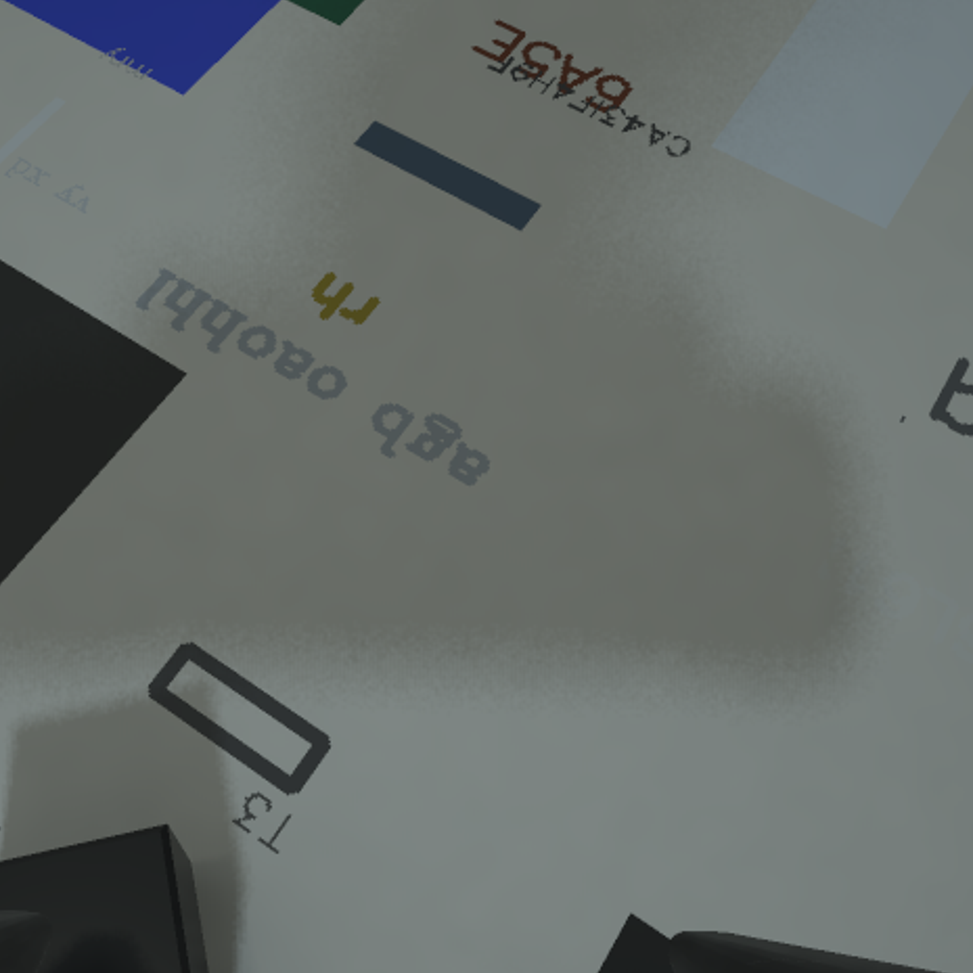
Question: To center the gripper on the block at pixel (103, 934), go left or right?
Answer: My answer: left.

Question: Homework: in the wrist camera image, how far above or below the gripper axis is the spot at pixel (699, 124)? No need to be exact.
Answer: Move 12 centimetres up.

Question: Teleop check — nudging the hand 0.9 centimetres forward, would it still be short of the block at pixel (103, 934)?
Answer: Yes

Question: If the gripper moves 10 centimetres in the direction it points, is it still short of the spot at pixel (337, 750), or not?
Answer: No

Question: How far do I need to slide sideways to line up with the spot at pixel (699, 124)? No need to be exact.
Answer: It comes to 7 centimetres right.

